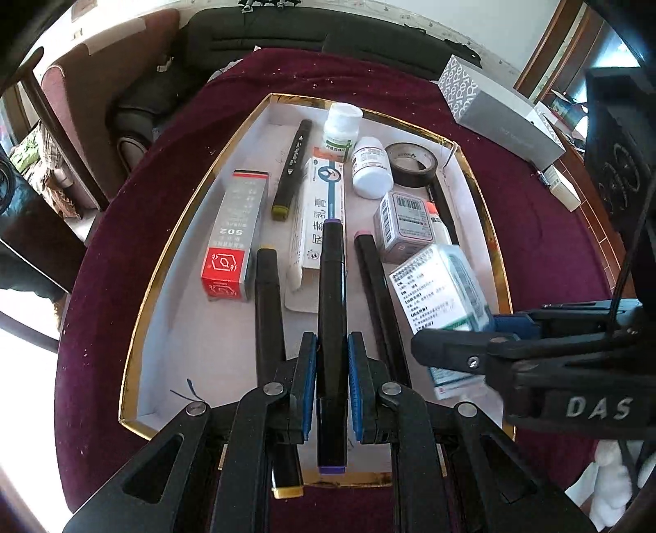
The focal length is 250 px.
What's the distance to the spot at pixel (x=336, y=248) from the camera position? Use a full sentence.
From the lens, the spot at pixel (x=336, y=248) is about 5.7in away.
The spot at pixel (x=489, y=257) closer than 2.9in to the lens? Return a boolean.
False
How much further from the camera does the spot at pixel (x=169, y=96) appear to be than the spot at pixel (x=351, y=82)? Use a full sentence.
The additional distance from the camera to the spot at pixel (x=169, y=96), beyond the spot at pixel (x=351, y=82), is 15.0in.
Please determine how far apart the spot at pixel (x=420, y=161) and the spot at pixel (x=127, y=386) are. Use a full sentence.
Between the spot at pixel (x=420, y=161) and the spot at pixel (x=127, y=386), the distance is 12.2in.
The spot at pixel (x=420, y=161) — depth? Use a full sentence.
The spot at pixel (x=420, y=161) is at a depth of 9.3in.
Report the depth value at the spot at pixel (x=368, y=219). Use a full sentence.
The depth at the spot at pixel (x=368, y=219) is 7.9in.
